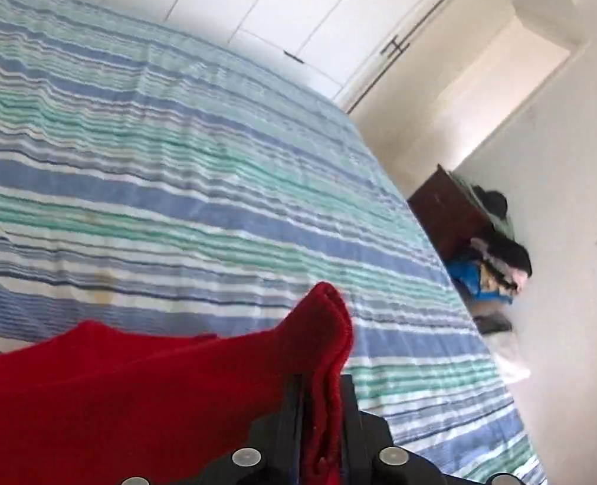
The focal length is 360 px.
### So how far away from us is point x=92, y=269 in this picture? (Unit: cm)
34 centimeters, roughly.

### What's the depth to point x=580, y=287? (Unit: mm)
Estimated at 1584 millimeters.

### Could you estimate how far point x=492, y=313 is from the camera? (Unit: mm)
Approximately 1945 millimeters.

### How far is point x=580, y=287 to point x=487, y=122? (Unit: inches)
Somewhere around 60 inches.

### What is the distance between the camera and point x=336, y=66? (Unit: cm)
217 centimeters, roughly.

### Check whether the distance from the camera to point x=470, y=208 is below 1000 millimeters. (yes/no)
no

